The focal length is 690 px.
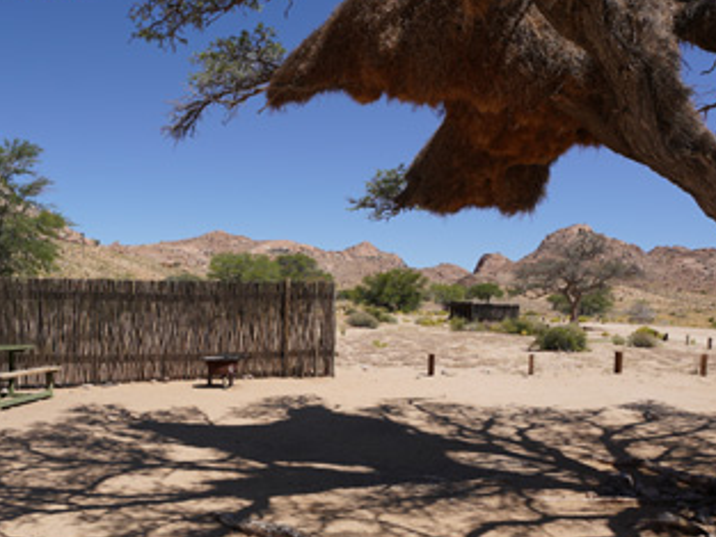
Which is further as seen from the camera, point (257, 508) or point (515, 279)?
point (515, 279)

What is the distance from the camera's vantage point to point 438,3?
6.27 m

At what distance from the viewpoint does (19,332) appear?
12.1m

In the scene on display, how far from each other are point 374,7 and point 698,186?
3.06 metres

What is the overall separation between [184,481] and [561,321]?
3864 centimetres

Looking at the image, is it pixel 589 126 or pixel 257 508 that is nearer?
pixel 257 508

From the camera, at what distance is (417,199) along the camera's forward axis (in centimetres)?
851

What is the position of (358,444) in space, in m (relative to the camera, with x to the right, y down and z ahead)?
(-0.03, 2.11, 8.23)

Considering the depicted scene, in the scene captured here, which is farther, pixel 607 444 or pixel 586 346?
pixel 586 346

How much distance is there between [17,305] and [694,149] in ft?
36.0

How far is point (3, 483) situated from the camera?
18.8 feet

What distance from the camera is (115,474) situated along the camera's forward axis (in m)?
6.28

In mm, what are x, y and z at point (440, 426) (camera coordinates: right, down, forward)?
(1076, 2167, 9535)

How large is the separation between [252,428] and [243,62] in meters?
4.68

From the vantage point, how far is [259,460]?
23.7 ft

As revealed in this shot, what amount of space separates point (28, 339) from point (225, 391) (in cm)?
380

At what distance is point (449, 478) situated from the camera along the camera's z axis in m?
6.59

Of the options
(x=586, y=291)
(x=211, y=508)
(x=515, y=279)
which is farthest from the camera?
(x=515, y=279)

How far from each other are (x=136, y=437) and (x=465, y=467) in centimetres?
390

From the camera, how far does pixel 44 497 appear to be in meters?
5.38

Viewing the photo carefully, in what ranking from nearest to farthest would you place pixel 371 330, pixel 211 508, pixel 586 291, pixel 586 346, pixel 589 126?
pixel 211 508, pixel 589 126, pixel 586 346, pixel 371 330, pixel 586 291

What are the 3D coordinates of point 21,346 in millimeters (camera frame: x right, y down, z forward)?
(-5935, 1376, 11524)

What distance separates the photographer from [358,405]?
36.6ft
